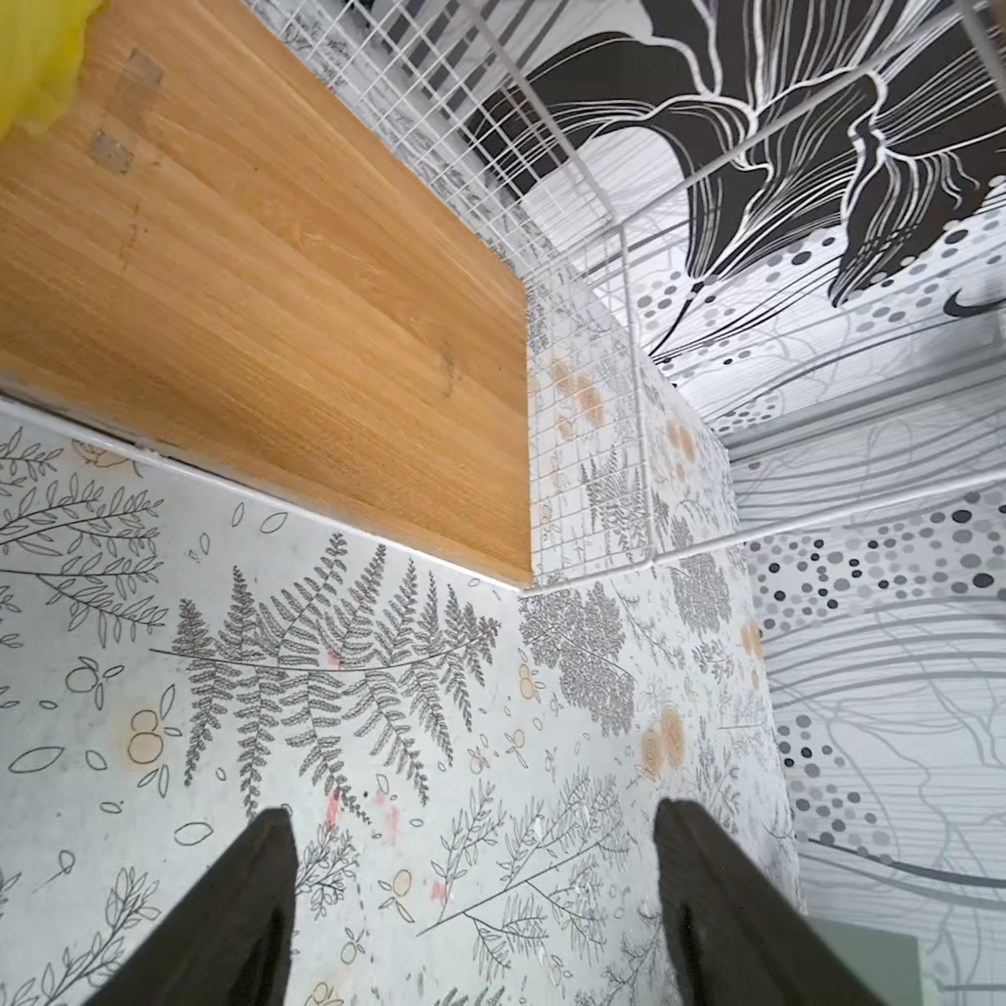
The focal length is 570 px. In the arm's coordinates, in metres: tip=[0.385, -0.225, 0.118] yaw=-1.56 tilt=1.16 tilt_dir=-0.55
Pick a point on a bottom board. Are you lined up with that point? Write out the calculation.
Bottom board: pixel (267, 304)
Where the gripper would land if lowered straight down: (176, 810)
Gap right in the picture ~ -0.006 m, ignoring height (the point only appears right of the landing spot because of the viewpoint)
Gap up in the picture ~ 0.155 m
Picture right, in the arm's axes = (cos(yaw), sin(yaw)) = (cos(-1.56), sin(-1.56)) = (0.011, -1.000)
Picture up, in the arm's axes = (-sin(yaw), cos(yaw)) = (1.000, 0.011)
Move = gap right * picture right + gap up * picture up = -0.006 * (0.011, -1.000) + 0.155 * (1.000, 0.011) = (0.155, 0.008) m
Target = tip + move = (0.385, -0.225) + (0.155, 0.008) = (0.540, -0.217) m
Distance to move = sqrt(0.155**2 + 0.008**2) = 0.155 m
Lined up (within 0.02 m)? 0.155 >= 0.02, so no
